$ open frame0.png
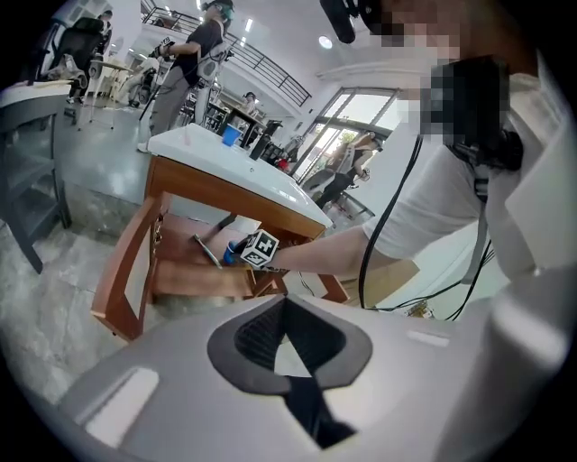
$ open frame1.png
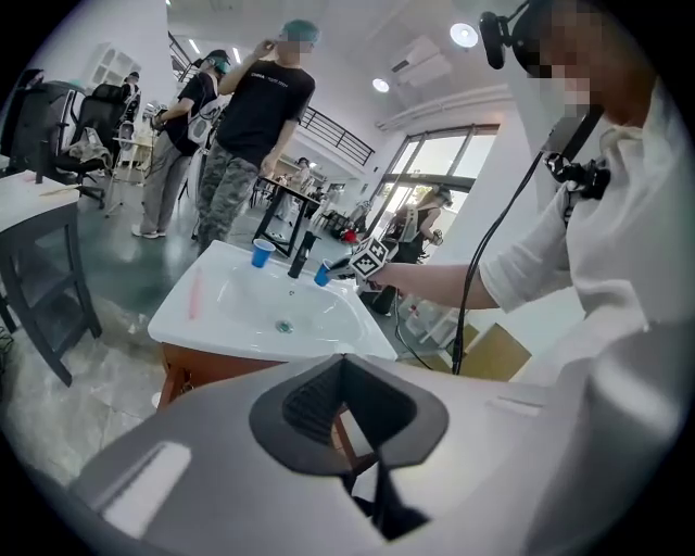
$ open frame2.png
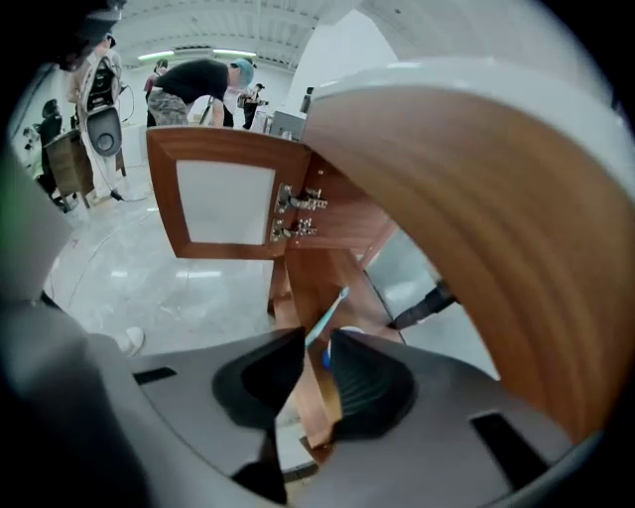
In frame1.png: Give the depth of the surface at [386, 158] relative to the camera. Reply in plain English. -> I'd say 466.5 centimetres.
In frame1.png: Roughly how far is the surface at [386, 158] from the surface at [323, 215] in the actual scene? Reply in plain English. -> I get 287.3 centimetres.
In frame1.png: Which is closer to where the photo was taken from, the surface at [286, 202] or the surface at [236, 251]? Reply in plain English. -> It looks like the surface at [236, 251] is nearer.
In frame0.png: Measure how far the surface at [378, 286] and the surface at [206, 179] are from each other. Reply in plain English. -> Estimated: 251.8 centimetres.
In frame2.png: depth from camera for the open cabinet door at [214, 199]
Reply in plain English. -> It's about 23.1 centimetres away.
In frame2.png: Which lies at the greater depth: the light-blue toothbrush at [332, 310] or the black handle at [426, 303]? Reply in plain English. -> I think the light-blue toothbrush.
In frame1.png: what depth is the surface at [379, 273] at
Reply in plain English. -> It's roughly 44.4 centimetres from the lens.
